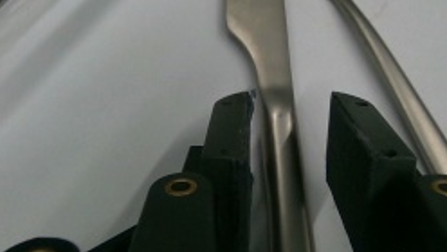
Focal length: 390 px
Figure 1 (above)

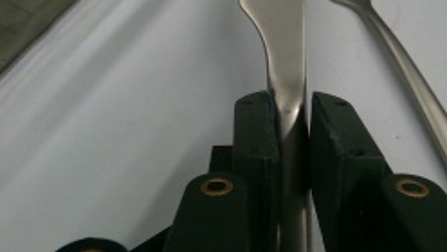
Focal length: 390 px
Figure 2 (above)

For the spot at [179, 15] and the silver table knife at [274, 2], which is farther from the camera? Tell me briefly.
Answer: The spot at [179, 15] is further away.
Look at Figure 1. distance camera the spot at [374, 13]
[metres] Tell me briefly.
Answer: Maybe 0.139 m.
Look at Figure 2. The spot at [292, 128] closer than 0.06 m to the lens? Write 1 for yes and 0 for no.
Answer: 0
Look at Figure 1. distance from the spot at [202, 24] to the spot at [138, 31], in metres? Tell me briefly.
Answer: 0.022 m or so.
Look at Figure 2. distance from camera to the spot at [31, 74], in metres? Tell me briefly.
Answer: About 0.147 m from the camera.
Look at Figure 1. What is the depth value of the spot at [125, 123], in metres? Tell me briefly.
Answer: Close to 0.122 m.
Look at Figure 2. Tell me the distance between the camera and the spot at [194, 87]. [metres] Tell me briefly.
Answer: It's roughly 0.142 m from the lens.
